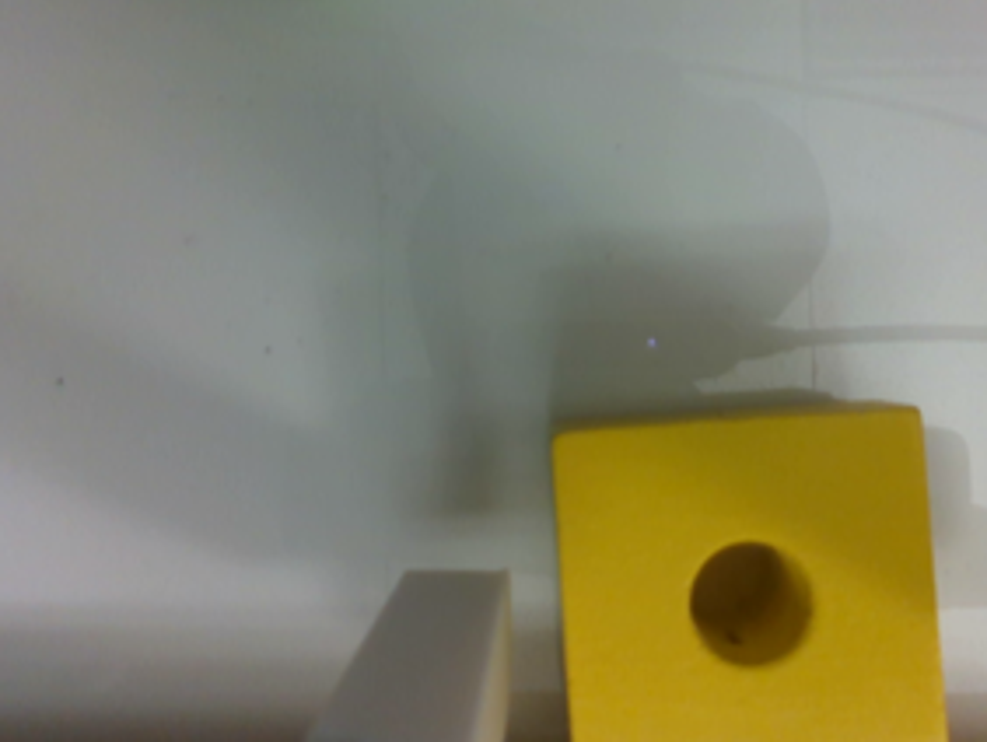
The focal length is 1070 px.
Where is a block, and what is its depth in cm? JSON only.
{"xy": [747, 558], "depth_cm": 16.4}
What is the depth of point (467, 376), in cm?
17.3
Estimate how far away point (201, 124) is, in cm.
17.1
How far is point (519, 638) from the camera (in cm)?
17.3
